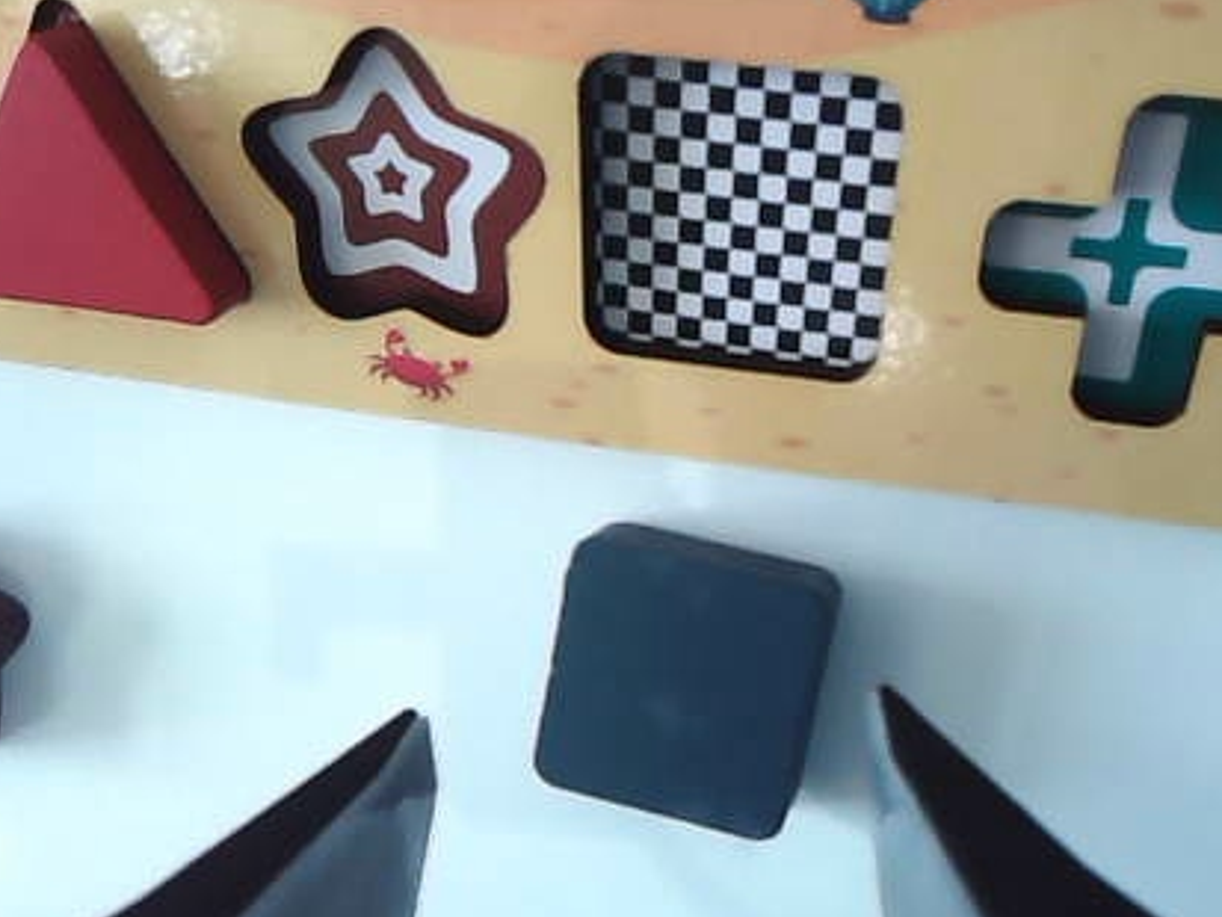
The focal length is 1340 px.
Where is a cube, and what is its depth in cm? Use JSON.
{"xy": [687, 675], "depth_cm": 15.8}
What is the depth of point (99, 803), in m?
0.196
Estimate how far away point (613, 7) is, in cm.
13.6
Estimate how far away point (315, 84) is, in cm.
14.7
